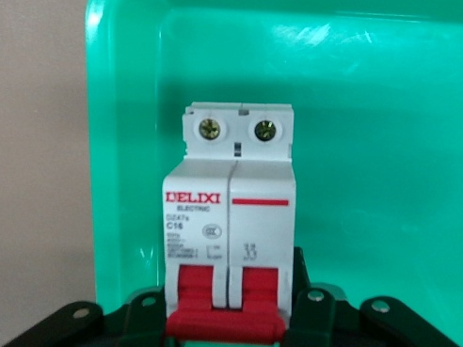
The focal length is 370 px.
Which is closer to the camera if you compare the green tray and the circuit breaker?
circuit breaker
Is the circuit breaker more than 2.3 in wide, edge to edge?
No.
